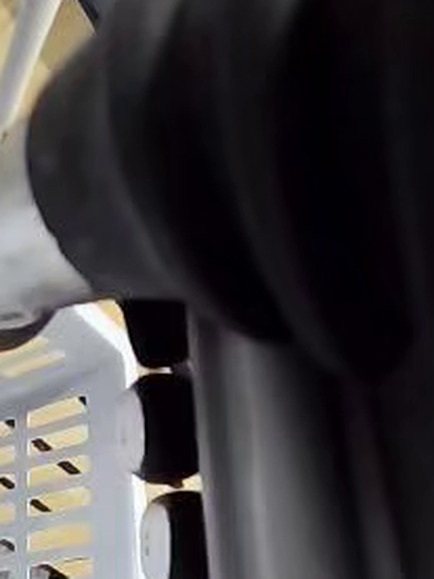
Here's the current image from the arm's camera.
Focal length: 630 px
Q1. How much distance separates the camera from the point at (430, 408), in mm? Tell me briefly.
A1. It's about 65 millimeters away.

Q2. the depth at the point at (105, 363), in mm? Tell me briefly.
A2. That's 290 millimeters.

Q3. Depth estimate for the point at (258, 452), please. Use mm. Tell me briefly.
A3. Roughly 64 millimeters.

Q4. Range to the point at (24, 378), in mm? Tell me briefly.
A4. Estimated at 294 millimeters.

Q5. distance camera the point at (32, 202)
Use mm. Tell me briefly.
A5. That's 75 millimeters.

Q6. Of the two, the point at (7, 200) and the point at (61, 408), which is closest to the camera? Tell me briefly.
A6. Should be the point at (7, 200).

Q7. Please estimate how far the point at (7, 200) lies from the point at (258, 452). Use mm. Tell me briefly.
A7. Roughly 43 millimeters.

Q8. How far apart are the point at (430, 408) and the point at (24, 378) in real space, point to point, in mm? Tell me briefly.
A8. They're about 257 millimeters apart.

